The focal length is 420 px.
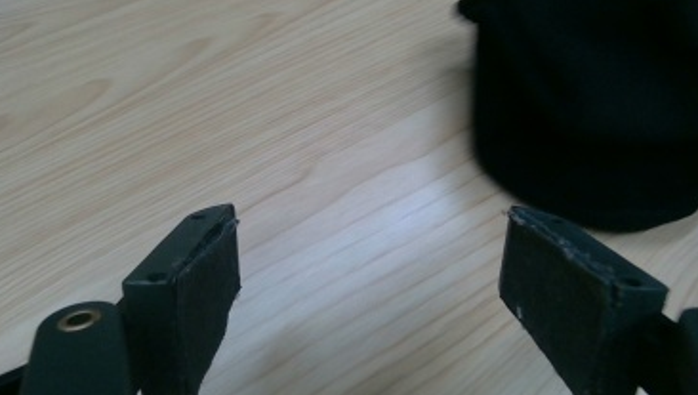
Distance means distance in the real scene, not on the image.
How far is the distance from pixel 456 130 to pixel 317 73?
0.218 feet

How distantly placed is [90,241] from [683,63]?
0.203 meters

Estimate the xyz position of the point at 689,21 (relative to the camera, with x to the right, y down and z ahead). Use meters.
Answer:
(0.100, -0.052, 0.128)

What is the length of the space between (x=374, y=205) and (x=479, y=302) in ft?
0.156

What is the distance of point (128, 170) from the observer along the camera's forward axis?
154mm

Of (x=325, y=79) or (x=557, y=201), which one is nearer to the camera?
(x=557, y=201)

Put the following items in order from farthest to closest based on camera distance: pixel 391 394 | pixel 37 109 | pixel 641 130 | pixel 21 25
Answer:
pixel 21 25, pixel 37 109, pixel 641 130, pixel 391 394

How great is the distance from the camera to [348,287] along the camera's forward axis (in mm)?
132

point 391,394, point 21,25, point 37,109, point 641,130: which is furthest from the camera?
point 21,25

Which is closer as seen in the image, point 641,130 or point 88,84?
point 641,130

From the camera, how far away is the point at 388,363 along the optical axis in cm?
11.9

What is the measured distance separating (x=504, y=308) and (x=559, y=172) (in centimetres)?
5.5

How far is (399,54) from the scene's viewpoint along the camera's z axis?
7.68 inches

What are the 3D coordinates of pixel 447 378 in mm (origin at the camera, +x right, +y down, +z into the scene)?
(28, 52, 117)

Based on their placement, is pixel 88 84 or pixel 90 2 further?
pixel 90 2

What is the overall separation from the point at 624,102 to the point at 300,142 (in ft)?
0.365

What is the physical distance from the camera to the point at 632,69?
0.451 ft

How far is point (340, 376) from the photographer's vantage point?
0.382ft

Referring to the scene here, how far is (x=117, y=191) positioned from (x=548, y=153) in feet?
0.517

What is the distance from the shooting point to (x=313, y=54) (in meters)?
0.194

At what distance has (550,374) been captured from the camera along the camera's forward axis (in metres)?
0.119

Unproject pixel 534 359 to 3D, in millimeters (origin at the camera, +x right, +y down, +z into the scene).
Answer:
(54, 47, 121)

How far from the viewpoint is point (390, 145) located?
0.539 feet
